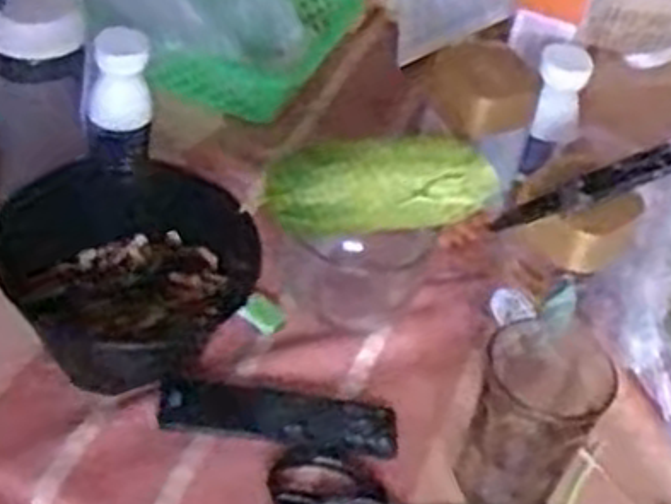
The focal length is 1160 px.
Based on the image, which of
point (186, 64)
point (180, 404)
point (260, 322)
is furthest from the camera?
point (186, 64)

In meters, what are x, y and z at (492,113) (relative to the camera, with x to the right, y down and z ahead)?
(0.105, -0.093, 0.786)

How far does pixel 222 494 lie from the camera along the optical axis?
26.92 inches

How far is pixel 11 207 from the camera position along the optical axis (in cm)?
73.9

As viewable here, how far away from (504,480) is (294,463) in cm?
12.4

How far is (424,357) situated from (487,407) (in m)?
0.108

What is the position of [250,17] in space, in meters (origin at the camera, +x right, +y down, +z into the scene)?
(-0.073, -0.201, 0.987)

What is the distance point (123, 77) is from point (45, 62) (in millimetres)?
106

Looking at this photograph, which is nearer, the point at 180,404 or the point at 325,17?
the point at 180,404

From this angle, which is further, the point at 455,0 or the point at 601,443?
the point at 455,0

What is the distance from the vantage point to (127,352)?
72.8 centimetres

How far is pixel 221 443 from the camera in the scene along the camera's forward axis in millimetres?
704

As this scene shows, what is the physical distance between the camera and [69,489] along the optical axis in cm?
67.2

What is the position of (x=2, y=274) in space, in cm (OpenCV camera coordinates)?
(-21.8, 1.5, 74.5)

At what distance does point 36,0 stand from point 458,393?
369 millimetres

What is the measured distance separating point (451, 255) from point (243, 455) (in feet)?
0.788

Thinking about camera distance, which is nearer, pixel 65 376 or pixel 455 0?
pixel 65 376

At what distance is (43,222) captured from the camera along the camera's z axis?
750mm

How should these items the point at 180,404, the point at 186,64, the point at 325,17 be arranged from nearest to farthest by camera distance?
1. the point at 180,404
2. the point at 186,64
3. the point at 325,17

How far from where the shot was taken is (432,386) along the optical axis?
0.777m

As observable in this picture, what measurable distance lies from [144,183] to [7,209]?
0.092 metres

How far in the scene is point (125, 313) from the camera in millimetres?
731

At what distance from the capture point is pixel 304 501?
688 mm
